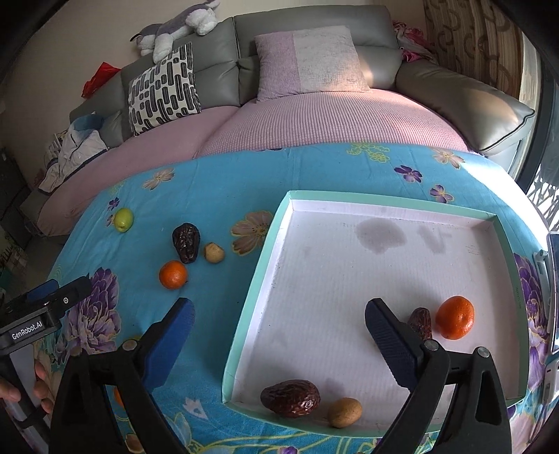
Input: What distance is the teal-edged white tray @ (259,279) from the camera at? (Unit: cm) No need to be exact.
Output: 19 centimeters
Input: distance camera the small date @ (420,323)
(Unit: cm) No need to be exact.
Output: 14 centimeters
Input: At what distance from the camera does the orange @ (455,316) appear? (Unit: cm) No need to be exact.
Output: 12 centimeters
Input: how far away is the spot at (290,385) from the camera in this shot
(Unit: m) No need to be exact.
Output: 0.13 meters
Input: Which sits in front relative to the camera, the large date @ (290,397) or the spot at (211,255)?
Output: The large date @ (290,397)
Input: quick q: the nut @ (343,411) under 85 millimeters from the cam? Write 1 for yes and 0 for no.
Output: 0
